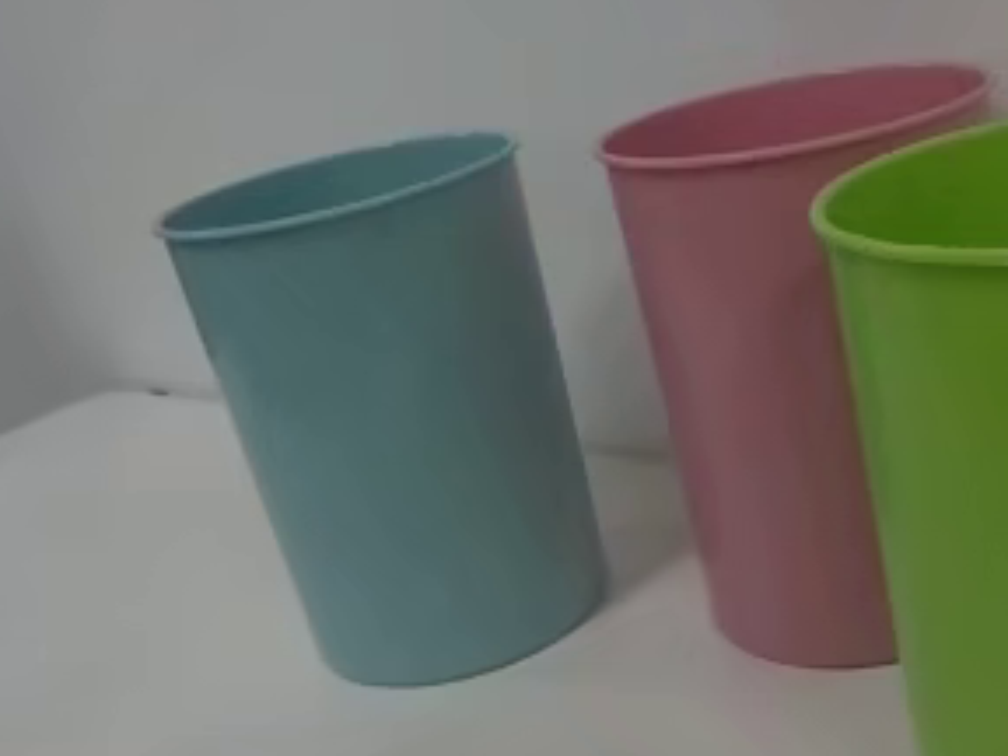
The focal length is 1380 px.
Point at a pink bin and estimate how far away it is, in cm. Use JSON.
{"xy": [733, 292], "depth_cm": 51.5}
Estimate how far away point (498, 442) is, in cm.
60.6
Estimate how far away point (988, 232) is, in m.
0.457
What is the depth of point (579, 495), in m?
0.665
